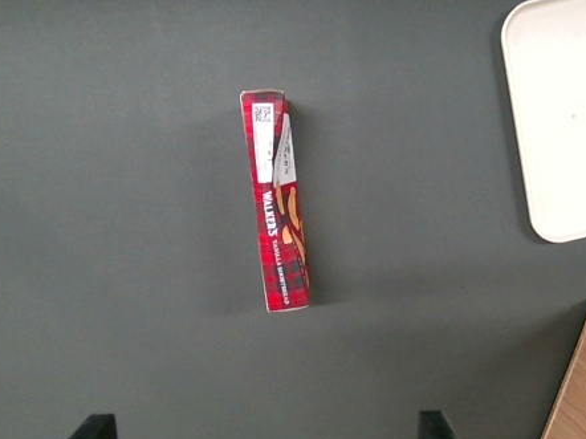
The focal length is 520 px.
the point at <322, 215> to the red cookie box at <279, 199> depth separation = 0.079 meters
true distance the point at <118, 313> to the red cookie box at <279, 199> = 0.256 meters
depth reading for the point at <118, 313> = 0.614 meters
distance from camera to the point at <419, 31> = 0.567 meters
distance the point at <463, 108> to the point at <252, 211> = 0.263 meters
